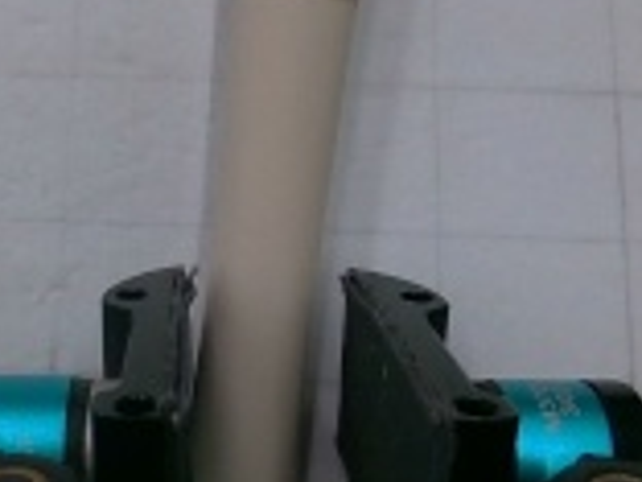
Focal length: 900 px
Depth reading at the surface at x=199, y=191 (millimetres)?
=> About 113 mm.
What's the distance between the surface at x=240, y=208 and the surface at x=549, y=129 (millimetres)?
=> About 47 mm.
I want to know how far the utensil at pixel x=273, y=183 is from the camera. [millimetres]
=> About 101 mm.
